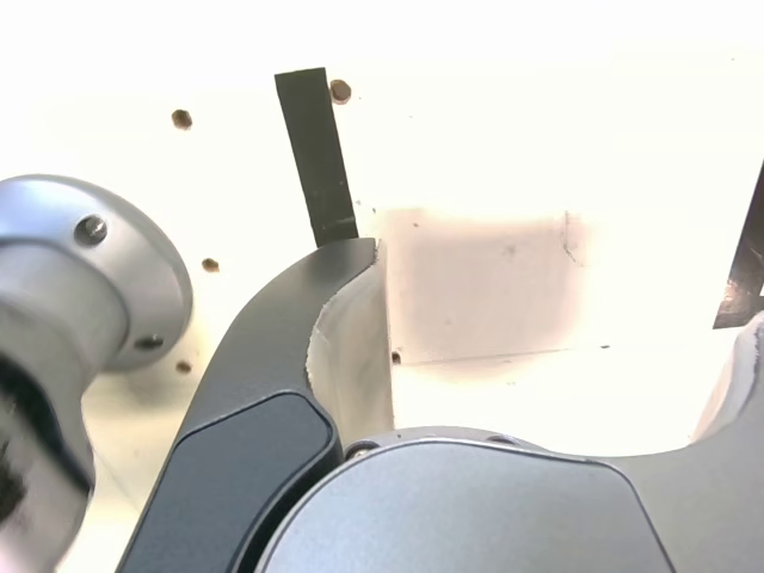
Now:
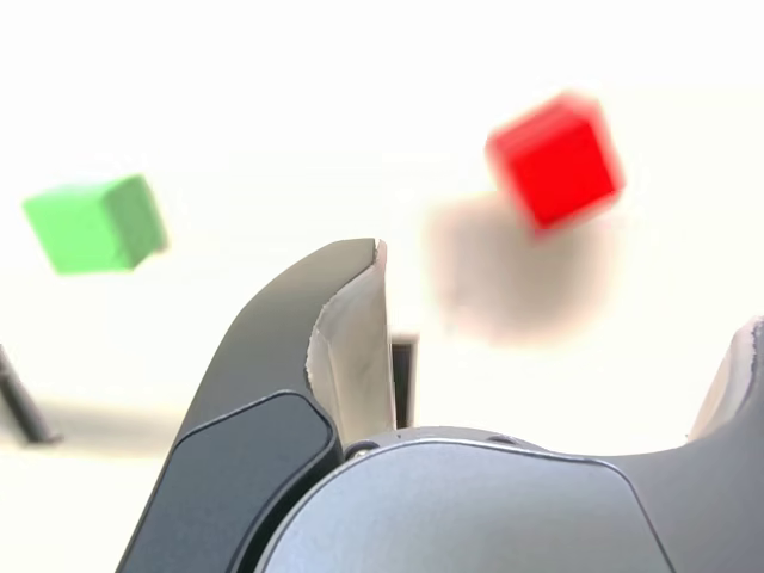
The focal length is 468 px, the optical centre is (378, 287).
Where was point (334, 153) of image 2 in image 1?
out of view
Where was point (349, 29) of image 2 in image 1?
out of view
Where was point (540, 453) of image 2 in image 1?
on the gripper
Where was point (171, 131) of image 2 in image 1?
out of view
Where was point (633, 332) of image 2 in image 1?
out of view
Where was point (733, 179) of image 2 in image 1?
out of view
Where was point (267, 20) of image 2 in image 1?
out of view
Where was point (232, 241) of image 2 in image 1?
out of view
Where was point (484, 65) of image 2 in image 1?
out of view
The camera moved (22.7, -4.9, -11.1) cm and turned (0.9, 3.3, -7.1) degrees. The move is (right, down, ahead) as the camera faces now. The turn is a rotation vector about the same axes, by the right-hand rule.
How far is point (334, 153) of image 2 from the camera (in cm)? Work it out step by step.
Match in image 1: out of view, so can't triangulate
Depth by eye ≈ 21.8 cm
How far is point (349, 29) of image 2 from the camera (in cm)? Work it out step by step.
Match in image 1: out of view, so can't triangulate
Depth by eye ≈ 19.2 cm
